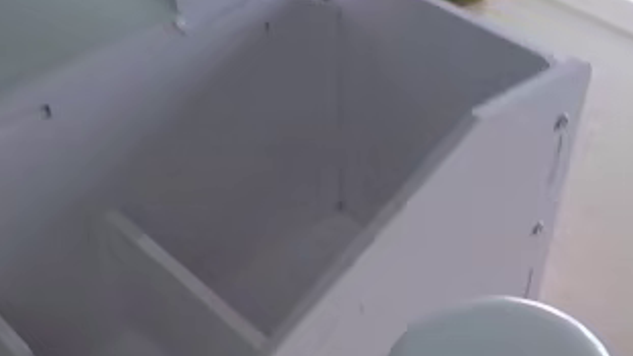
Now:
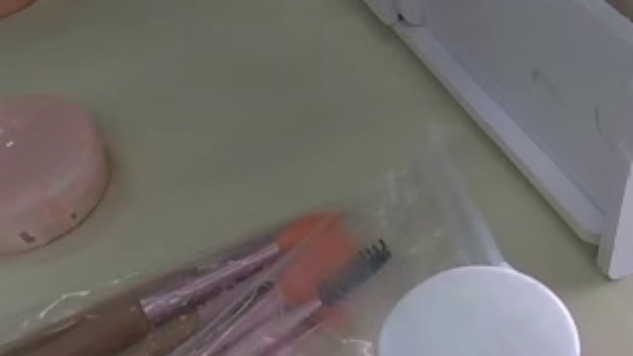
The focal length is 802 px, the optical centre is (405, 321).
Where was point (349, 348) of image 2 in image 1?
out of view
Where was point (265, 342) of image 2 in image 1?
out of view
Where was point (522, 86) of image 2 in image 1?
out of view
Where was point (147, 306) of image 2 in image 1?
out of view
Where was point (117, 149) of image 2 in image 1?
out of view
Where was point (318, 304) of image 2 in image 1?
out of view
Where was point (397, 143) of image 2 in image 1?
out of view
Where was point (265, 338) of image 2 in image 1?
out of view
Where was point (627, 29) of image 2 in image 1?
out of view
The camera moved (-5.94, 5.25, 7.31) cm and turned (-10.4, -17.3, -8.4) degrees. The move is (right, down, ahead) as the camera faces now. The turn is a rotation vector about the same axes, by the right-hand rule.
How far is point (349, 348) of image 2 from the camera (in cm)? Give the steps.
Same point in image 1: out of view, so can't triangulate
Depth ≈ 20.7 cm
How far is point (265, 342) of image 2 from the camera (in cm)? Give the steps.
Same point in image 1: out of view, so can't triangulate
Depth ≈ 20.6 cm
